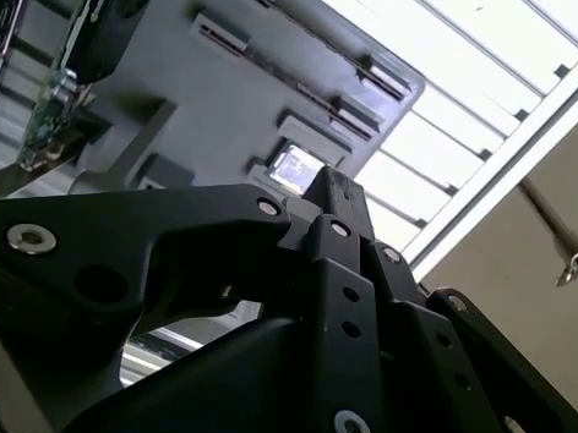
- Which object, the surface at (x=363, y=274) or the surface at (x=72, y=222), has more distance to the camera?
- The surface at (x=363, y=274) is more distant.
- Which object, the surface at (x=442, y=234) or the surface at (x=83, y=262), has more distance to the camera?
- The surface at (x=442, y=234) is more distant.
- Which object, the surface at (x=319, y=283) or the surface at (x=305, y=154), has more distance to the camera?
- The surface at (x=305, y=154) is more distant.
- Give me the direct distance from the surface at (x=83, y=262) to the surface at (x=442, y=234).
- Straight line: 0.38 m.
- How far does the surface at (x=342, y=53) lie from the point of view of this shot?
- Approximately 0.33 m.
- Quick check: how far is the surface at (x=342, y=53) from the surface at (x=363, y=274)?
- Straight line: 0.25 m.
- Could you work out the distance between the surface at (x=305, y=154) and the surface at (x=319, y=283)?
- Best guess: 0.28 m.
